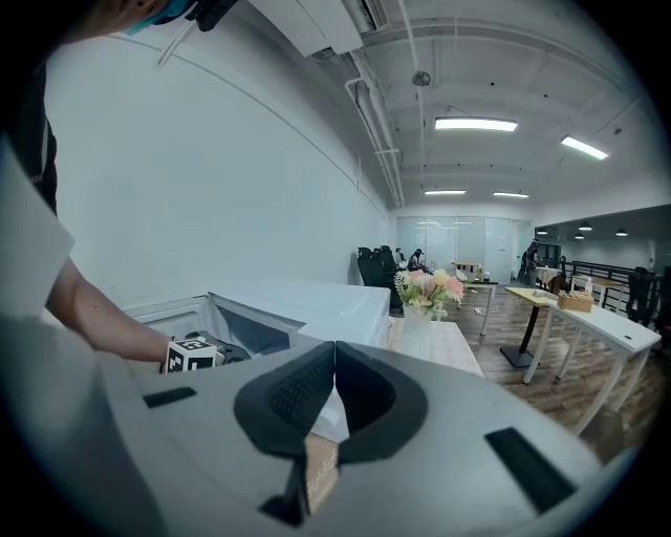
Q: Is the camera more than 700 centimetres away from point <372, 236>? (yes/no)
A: no
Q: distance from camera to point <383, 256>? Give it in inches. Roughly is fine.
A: roughly 148 inches
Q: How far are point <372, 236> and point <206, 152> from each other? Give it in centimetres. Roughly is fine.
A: roughly 317 centimetres
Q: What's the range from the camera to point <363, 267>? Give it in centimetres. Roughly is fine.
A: roughly 215 centimetres
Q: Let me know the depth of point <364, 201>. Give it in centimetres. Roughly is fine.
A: roughly 272 centimetres
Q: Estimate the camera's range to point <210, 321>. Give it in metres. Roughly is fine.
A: roughly 0.36 metres
